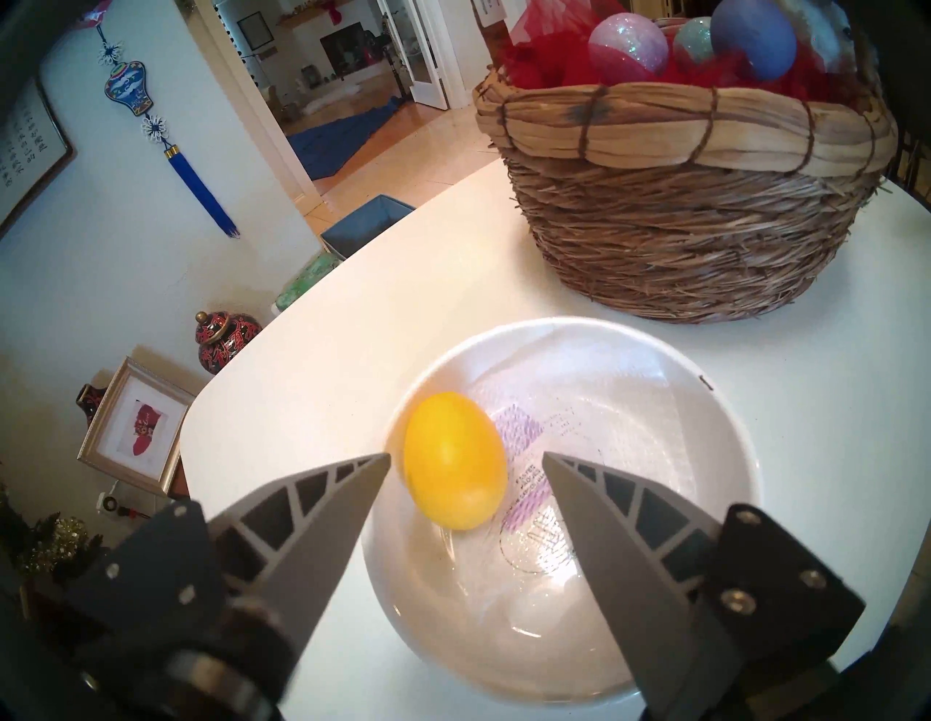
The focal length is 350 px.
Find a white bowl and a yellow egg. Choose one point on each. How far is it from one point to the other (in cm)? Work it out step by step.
White bowl: pixel (724, 438), depth ≈ 11.7 cm
Yellow egg: pixel (454, 461), depth ≈ 12.8 cm
Difference across the image ≈ 9.8 cm
Depth difference = 12.8 - 11.7 = 1.1 cm
Distance = √(difference across the image² + depth difference²) = √(9.8² + 1.1²) = 9.9 cm
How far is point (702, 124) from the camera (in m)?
0.099
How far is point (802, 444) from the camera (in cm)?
14.0
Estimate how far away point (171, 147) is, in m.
0.841
